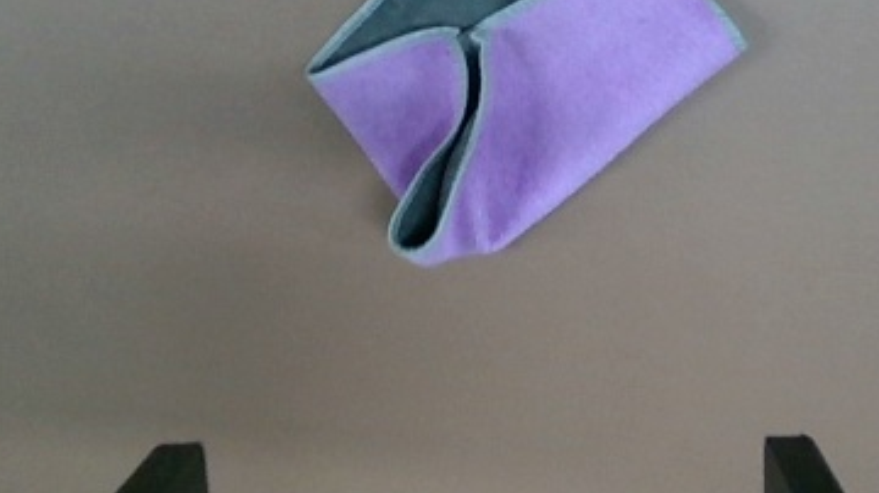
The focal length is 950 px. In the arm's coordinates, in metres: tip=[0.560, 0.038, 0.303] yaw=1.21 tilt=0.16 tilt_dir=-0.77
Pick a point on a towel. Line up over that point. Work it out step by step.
Towel: at (560, 98)
Spot straight below the gripper: (564, 70)
Error right in the image ≈ -0.002 m
Error up in the image ≈ -0.015 m
Image right, in the arm's axes = (cos(yaw), sin(yaw)) = (cos(1.21), sin(1.21)) = (0.353, 0.936)
Image up, in the arm's axes = (-sin(yaw), cos(yaw)) = (-0.936, 0.353)
Move = error right × image right + error up × image up = -0.002 × (0.353, 0.936) + (-0.015) × (-0.936, 0.353) = (0.013, -0.007) m
New position = tip + move = (0.560, 0.038) + (0.013, -0.007) = (0.573, 0.031) m
Length of the move = √(0.013² + (-0.007)²) = 0.015 m
Lined up before moving (within 0.02 m)? 0.015 < 0.02, so yes
